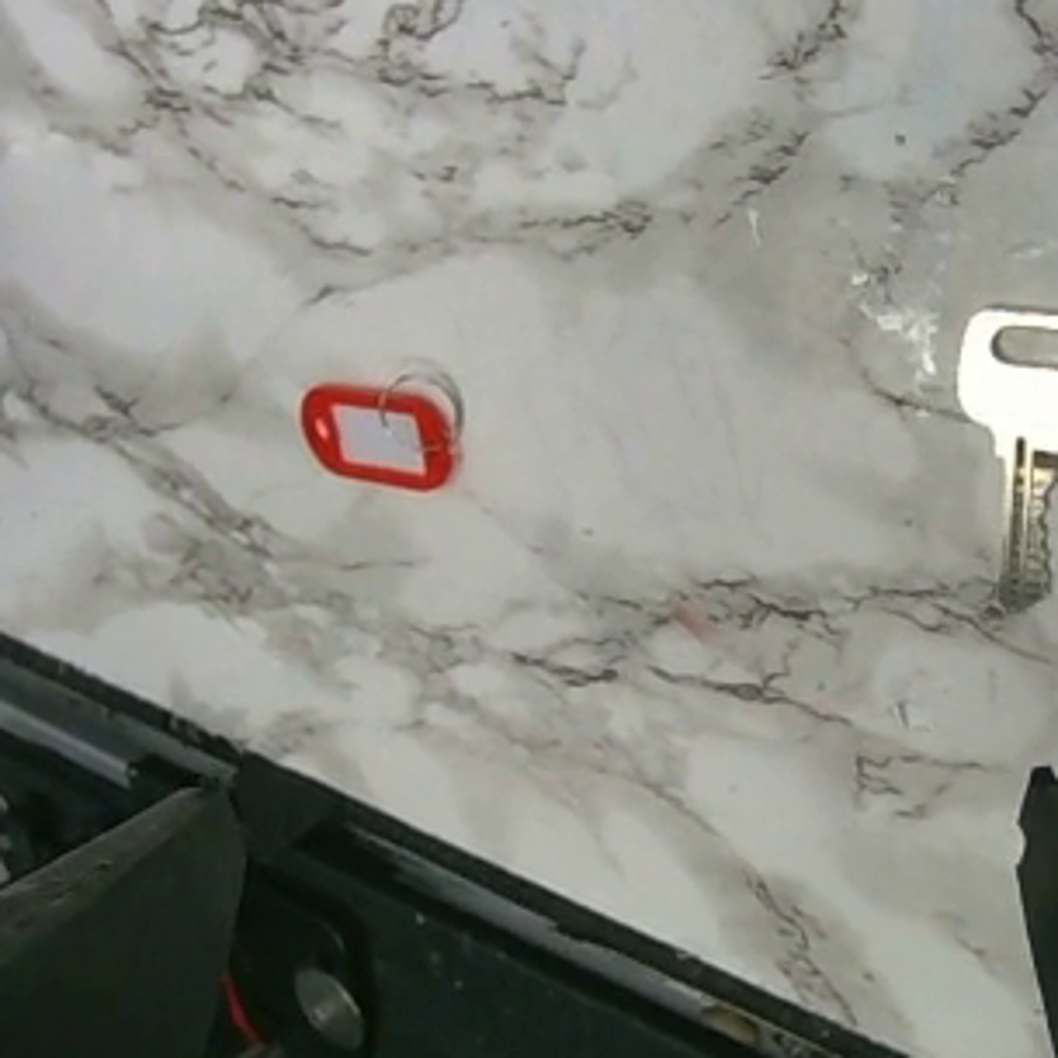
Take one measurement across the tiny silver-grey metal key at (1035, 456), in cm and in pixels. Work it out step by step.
Actual size ≈ 4.9 cm
Edge pixels: (1035, 313), (1035, 601)
Size in pixels = 601 − 313 = 288 px
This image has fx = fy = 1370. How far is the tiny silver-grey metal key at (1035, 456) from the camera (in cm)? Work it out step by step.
Distance from the camera = focal length × actual size / size in pixels = 1370 × 4.9 / 288 = 23.3 cm
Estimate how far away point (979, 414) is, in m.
0.228
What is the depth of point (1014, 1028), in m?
0.278
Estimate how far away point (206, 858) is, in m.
0.138
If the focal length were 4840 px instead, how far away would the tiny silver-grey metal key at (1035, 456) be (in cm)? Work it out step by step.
Distance from the camera = focal length × actual size / size in pixels = 4840 × 4.9 / 288 = 82.3 cm
